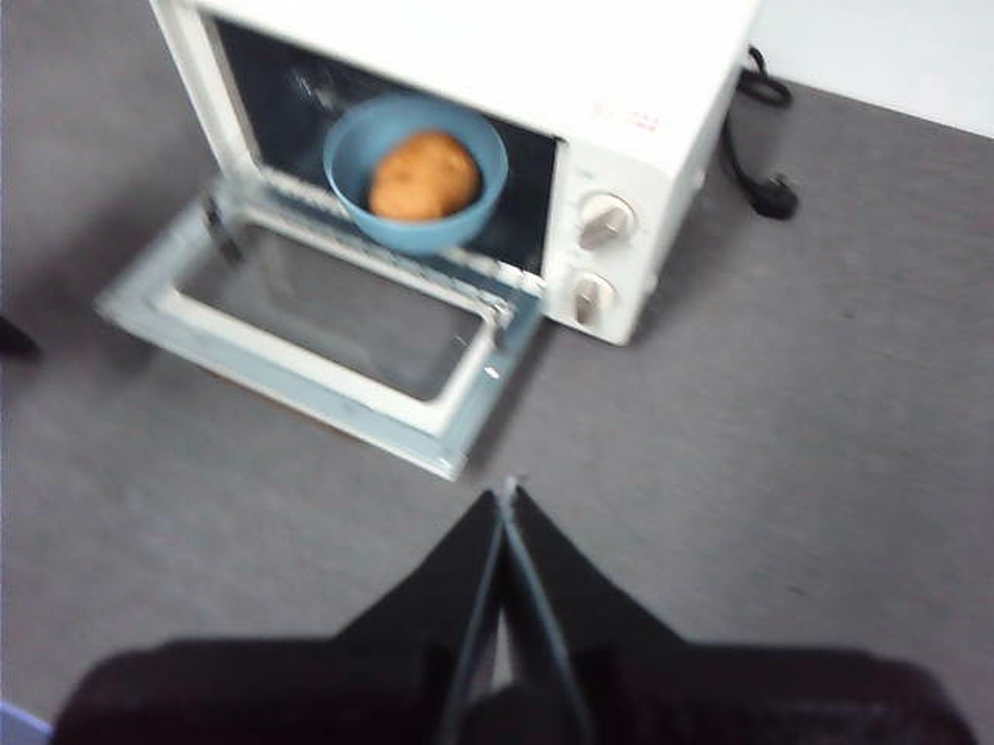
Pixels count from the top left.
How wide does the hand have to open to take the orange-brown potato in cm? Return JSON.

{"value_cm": 7.0}

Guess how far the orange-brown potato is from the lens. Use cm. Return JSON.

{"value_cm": 45.9}

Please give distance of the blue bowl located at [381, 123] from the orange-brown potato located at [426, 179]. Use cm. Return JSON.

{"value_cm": 6.7}

